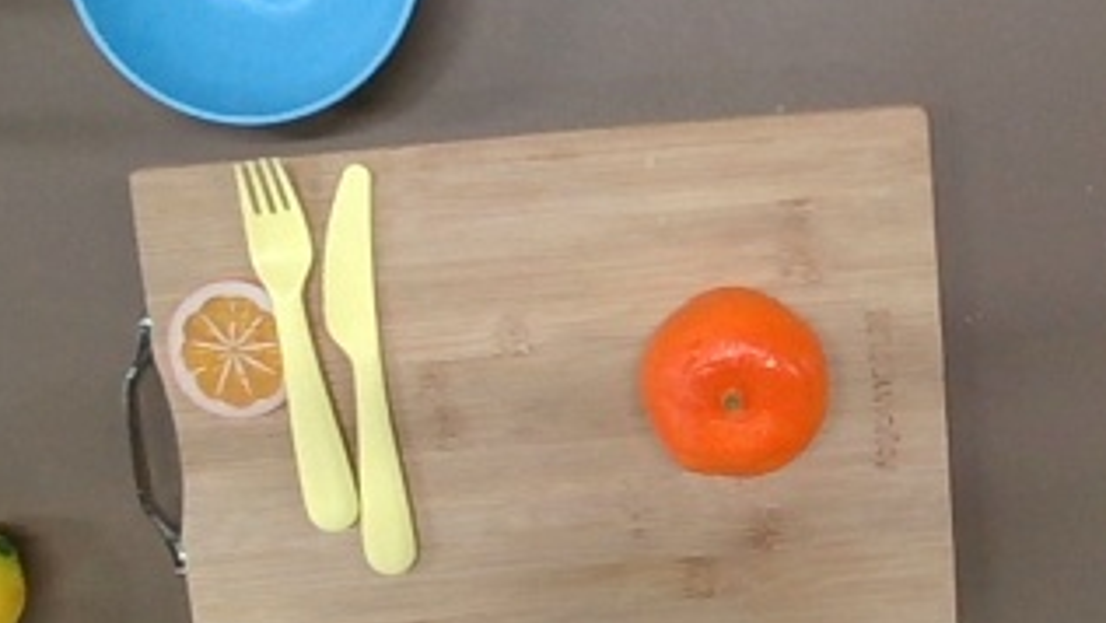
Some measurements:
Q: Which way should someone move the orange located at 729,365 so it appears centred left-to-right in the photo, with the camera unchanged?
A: left
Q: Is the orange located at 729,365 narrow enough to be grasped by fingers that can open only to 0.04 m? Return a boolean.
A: false
